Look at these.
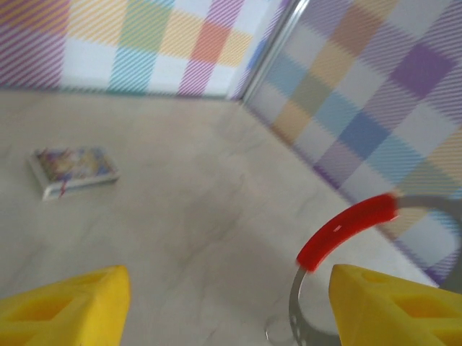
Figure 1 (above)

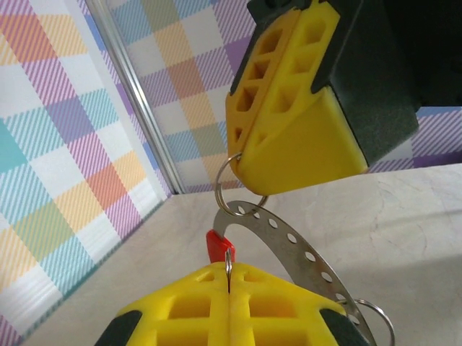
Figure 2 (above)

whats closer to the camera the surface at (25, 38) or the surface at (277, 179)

surface at (277, 179)

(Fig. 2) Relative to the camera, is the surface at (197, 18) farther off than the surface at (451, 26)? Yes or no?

Yes

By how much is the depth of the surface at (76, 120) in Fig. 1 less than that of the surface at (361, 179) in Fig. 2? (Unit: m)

0.151

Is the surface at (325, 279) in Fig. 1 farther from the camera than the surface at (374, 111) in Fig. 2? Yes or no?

Yes

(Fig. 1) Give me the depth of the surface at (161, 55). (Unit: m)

0.582

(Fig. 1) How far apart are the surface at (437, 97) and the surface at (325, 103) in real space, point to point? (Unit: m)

0.238

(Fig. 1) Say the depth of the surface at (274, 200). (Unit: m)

0.518

